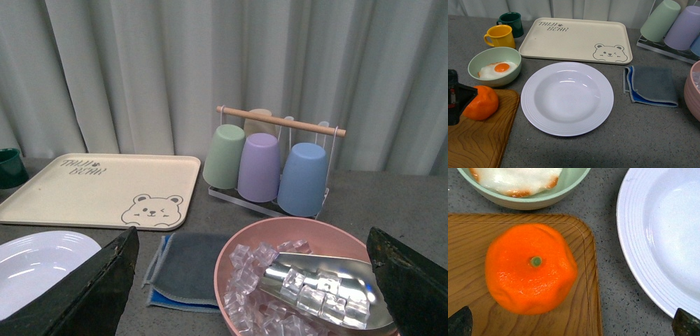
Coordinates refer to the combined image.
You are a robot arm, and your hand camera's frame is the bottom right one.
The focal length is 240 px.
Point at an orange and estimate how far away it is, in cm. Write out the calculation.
Position in the image: (530, 268)
Edges: (508, 229), (549, 310)
Size in pixels = √((549 - 508)² + (310 - 229)²) = 91 px
Actual size ≈ 6.9 cm
Distance from the camera = focal length · actual size / size in pixels = 240 · 6.9 / 91 = 18.2 cm
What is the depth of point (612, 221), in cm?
26.6
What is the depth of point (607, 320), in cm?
23.9
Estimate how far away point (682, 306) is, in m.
0.218
